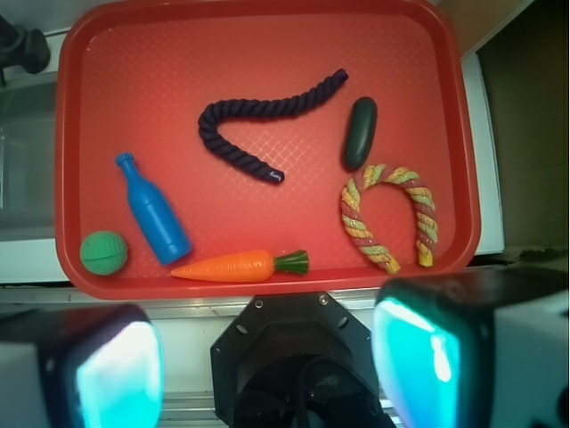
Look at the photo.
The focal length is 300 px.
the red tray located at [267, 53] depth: 274 mm
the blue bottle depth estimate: 249 mm
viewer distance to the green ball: 250 mm
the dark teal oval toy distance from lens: 254 mm
